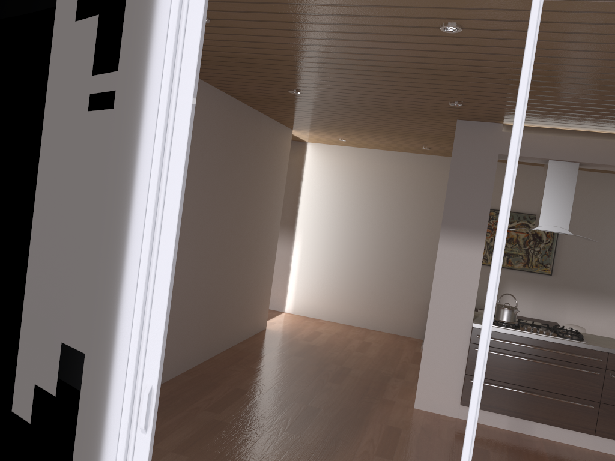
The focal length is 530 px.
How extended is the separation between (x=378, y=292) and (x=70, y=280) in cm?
644

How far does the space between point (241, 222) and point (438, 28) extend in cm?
369

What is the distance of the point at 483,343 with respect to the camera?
1545mm

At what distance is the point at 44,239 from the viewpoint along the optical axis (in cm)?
194

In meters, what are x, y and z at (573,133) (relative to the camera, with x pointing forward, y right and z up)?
(4.60, 2.30, 0.84)

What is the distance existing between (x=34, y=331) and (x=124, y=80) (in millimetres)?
971

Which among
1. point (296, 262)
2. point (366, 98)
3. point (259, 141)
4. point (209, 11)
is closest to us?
point (209, 11)

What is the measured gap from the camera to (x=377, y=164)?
8.00m

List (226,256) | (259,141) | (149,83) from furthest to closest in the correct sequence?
1. (259,141)
2. (226,256)
3. (149,83)

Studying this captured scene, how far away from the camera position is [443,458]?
13.1 ft

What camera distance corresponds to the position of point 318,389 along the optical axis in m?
5.13

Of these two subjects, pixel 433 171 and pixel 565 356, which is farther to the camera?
pixel 433 171

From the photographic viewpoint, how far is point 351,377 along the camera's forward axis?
222 inches

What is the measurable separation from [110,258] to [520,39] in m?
2.14

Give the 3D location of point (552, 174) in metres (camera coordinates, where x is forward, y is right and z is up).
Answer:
(4.69, 2.16, 0.49)

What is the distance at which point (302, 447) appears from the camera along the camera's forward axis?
388 cm

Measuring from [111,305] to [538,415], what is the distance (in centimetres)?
407

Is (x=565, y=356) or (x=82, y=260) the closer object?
(x=82, y=260)

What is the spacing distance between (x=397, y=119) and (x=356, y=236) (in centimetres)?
311

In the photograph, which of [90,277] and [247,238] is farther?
[247,238]

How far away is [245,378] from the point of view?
203 inches

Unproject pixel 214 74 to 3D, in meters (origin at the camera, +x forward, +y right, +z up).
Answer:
(4.32, -0.75, 1.27)

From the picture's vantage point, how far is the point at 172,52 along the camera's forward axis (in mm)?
1790
